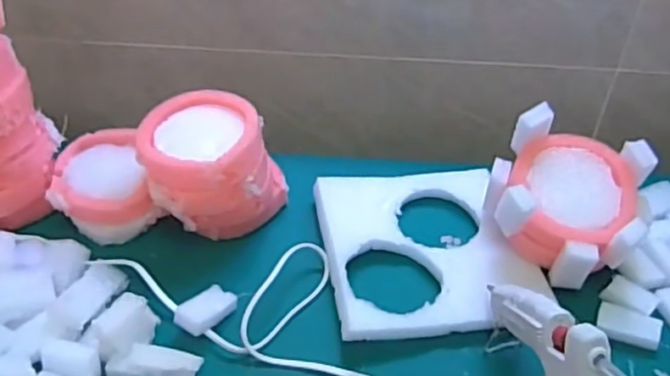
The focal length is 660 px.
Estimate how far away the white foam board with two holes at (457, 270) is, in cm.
58.9
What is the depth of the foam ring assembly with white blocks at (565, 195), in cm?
56.1
